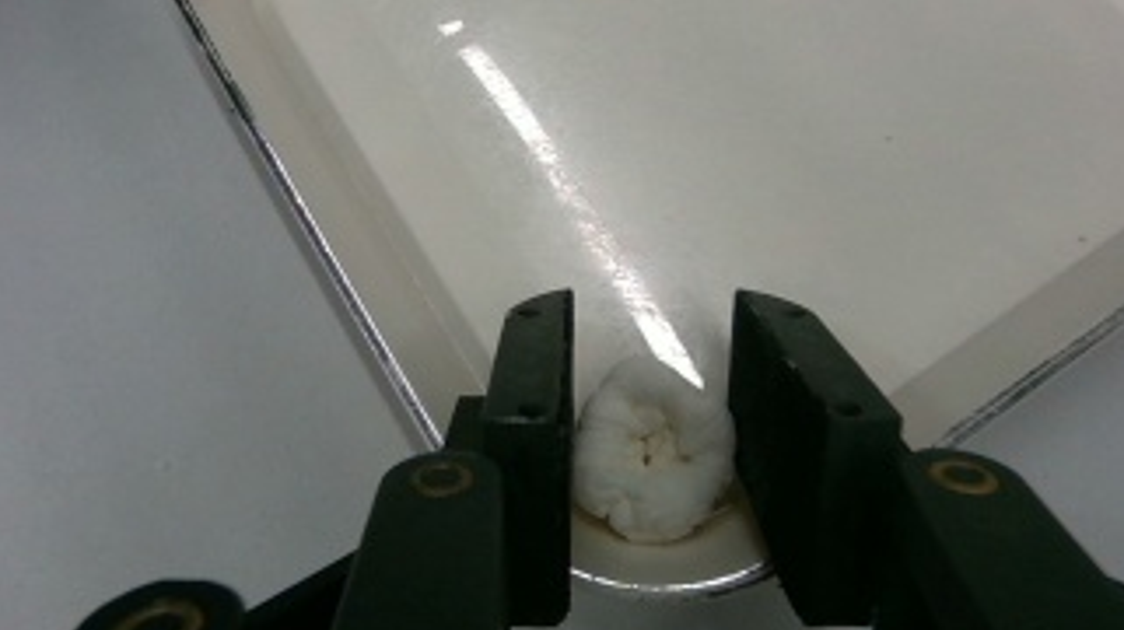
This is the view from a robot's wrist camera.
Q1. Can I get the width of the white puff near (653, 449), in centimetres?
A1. 1.8 centimetres

